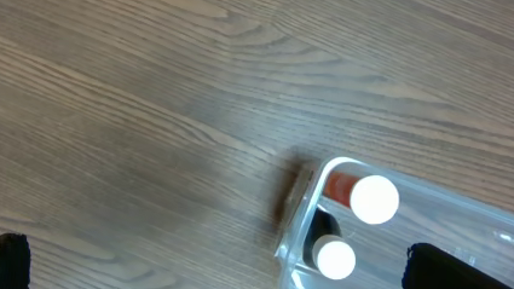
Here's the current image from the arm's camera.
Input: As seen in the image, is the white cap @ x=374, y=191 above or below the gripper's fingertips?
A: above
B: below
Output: A
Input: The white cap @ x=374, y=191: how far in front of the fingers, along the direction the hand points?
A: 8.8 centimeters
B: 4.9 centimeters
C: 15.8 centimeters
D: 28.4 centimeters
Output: C
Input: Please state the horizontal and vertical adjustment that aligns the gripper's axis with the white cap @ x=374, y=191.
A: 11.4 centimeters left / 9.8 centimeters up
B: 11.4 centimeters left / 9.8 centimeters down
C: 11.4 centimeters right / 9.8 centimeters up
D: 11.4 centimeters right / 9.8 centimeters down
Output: D
